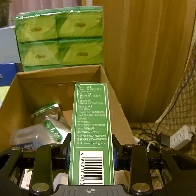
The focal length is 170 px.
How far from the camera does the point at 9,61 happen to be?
1.685 ft

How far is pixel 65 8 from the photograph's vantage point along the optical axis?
44.5cm

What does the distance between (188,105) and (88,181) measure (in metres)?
0.740

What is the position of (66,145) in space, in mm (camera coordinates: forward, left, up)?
(107, 20, -31)

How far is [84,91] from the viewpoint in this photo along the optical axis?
5.49 inches

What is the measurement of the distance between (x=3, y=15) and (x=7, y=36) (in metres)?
0.082

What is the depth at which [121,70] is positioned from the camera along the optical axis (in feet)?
2.638

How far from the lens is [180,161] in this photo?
0.248ft

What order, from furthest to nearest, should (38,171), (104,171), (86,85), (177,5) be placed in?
1. (177,5)
2. (86,85)
3. (104,171)
4. (38,171)

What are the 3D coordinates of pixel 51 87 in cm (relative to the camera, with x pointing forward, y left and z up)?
(42.0, 11.5, 2.5)

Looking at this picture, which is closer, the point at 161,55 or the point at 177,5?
the point at 177,5

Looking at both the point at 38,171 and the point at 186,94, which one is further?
the point at 186,94

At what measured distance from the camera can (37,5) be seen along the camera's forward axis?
126.4 centimetres

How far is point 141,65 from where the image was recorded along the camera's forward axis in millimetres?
799

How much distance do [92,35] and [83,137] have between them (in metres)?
0.408

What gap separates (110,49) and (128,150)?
682mm

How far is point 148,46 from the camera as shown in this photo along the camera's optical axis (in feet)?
2.434
